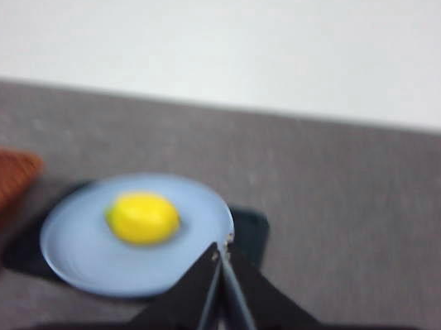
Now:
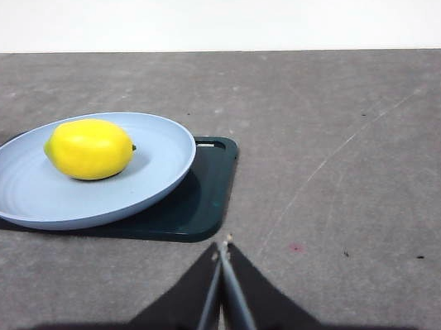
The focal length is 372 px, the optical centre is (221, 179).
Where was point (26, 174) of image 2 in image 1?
[83, 231]
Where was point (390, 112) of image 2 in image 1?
[412, 201]
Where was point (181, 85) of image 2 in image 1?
[220, 144]
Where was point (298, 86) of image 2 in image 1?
[328, 159]
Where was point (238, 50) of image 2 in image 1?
[275, 109]
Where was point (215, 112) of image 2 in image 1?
[250, 179]
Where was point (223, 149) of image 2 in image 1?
[256, 225]
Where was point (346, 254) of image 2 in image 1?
out of view
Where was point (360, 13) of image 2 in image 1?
[394, 90]
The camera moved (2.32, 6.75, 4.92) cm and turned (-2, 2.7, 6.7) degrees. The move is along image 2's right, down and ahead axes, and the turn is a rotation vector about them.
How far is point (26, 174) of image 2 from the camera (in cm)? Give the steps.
In image 1: (83, 231)
Lens distortion: small
Corrected for the turn = (83, 231) rotated by (2, -2.7, -6.7) degrees = (70, 236)
Disparity in y = 236 - 174 = 62 px
Pixels from centre = 236 - 179 = 57 px
Depth = (focal length × move down - pixels from centre × move ahead) / disparity = (372 × 6.75 - 57 × 4.92) / 62 = (2511 - 280.44) / 62 = 2230.56 / 62 = 36.0 cm
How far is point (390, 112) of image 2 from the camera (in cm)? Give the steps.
In image 1: (412, 201)
Lens distortion: small
Corrected for the turn = (412, 201) rotated by (2, -2.7, -6.7) degrees = (391, 167)
Disparity in y = 167 - 112 = 55 px
Pixels from centre = 167 - 179 = -12 px
Depth = (focal length × move down - pixels from centre × move ahead) / disparity = (372 × 6.75 - (-12) × 4.92) / 55 = (2511 - (-59.04)) / 55 = 2570.04 / 55 = 46.7 cm
